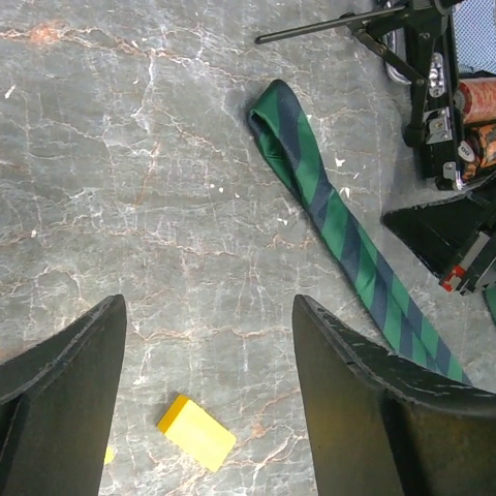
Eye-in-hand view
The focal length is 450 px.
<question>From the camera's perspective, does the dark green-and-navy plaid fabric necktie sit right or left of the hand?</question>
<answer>right</answer>
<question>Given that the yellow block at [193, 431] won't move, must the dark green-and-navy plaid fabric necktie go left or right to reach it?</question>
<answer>left</answer>
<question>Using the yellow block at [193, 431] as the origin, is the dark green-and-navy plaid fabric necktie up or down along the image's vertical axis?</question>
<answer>up</answer>
